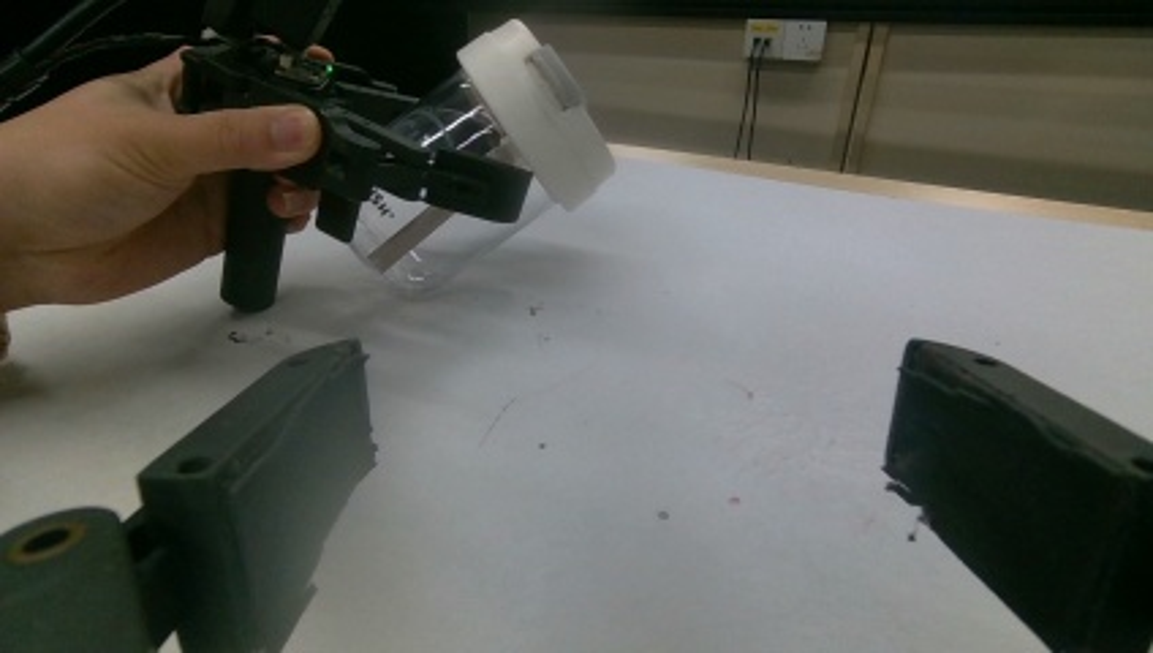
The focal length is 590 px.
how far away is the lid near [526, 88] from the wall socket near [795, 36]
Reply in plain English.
I'd say 1.320 meters.
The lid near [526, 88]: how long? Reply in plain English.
It measures roughly 0.076 meters.
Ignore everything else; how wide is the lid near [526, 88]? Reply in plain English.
About 0.035 meters.
